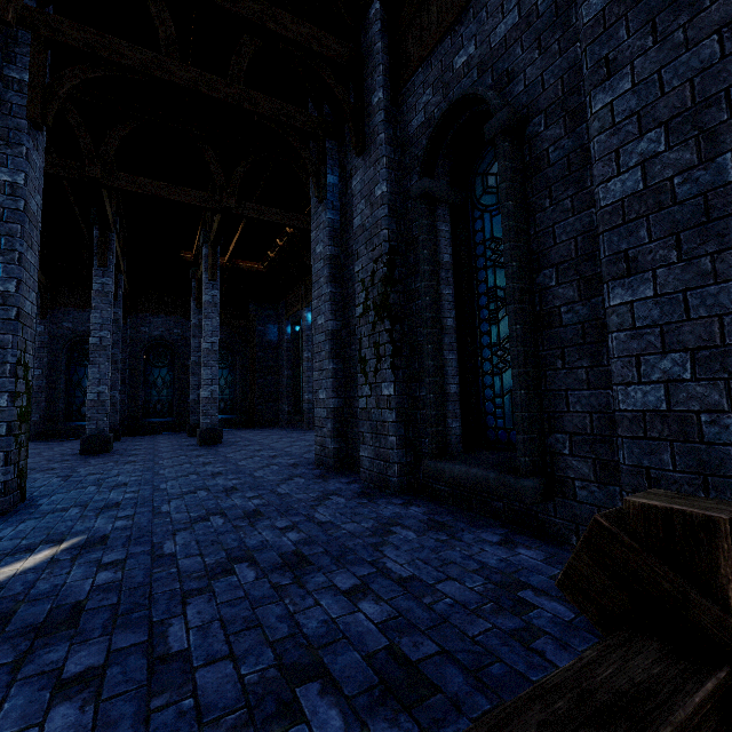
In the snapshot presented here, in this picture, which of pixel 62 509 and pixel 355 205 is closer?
pixel 62 509

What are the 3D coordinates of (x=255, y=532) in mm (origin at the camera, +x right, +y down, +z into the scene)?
(-1112, 1677, 3688)

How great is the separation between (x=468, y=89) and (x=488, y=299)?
2.26m

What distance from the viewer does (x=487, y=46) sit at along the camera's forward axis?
13.3 feet

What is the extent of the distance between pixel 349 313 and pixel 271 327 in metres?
15.3

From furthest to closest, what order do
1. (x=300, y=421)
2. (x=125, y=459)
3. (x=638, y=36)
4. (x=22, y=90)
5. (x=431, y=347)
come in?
(x=300, y=421) → (x=125, y=459) → (x=22, y=90) → (x=431, y=347) → (x=638, y=36)

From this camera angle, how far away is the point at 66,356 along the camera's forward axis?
54.9 ft

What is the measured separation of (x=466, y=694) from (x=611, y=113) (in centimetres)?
369

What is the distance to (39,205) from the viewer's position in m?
5.54

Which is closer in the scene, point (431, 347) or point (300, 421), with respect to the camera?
point (431, 347)

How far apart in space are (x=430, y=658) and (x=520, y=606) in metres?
0.76

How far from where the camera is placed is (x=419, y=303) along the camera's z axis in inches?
198

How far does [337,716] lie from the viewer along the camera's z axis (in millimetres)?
1504

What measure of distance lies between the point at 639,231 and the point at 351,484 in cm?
470

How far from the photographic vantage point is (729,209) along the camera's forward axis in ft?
6.89

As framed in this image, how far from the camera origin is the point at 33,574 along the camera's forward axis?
2.89 meters

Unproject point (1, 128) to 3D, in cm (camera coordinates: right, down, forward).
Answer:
(-486, -317, 489)

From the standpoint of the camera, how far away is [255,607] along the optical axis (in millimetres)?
2322

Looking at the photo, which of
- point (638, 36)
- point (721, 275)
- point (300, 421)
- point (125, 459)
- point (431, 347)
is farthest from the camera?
point (300, 421)

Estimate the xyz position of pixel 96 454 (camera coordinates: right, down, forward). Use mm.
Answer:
(-7584, 2496, 10305)

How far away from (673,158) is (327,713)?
3.58 meters

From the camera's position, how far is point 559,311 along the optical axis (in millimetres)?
3275

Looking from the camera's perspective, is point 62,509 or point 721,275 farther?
point 62,509
